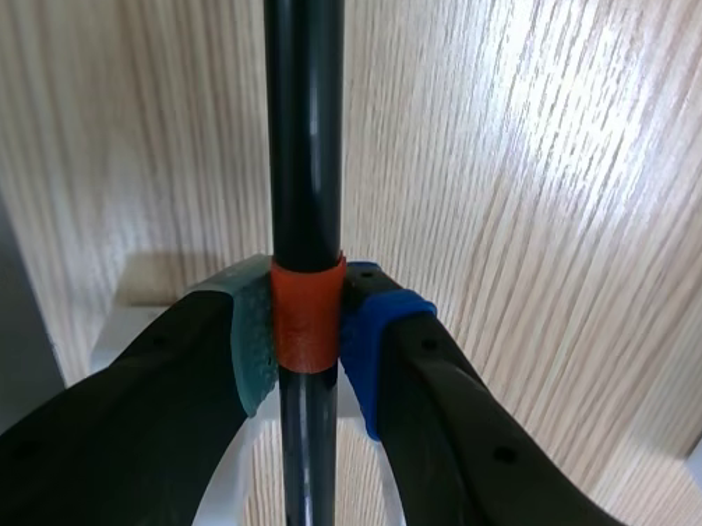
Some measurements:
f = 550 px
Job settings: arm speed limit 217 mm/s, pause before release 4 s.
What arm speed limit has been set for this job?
The arm speed limit is 217 mm/s.

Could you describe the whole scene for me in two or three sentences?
Two black gripper fingers, one with a grey-green pad and the other with a blue one, close around a shiny black rod. The rod has an orange-red band where the fingers meet it. Behind them is a light surface with a wood-grain pattern, with a bright reflection at the upper right.

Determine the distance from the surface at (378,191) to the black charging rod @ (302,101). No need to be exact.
0.06 m

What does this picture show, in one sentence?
It shows a gripper with two black fingers at the orange-red band of a black rod, above a pale wood-grain surface.

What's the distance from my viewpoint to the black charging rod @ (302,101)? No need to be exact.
0.08 m

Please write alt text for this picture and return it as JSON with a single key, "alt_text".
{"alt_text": "Black gripper fingers with grey-green and blue pads at an orange-red band on a glossy black rod, over a light wood-grain surface"}

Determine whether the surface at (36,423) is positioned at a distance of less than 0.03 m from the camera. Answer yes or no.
no

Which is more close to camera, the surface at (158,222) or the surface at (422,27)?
the surface at (422,27)

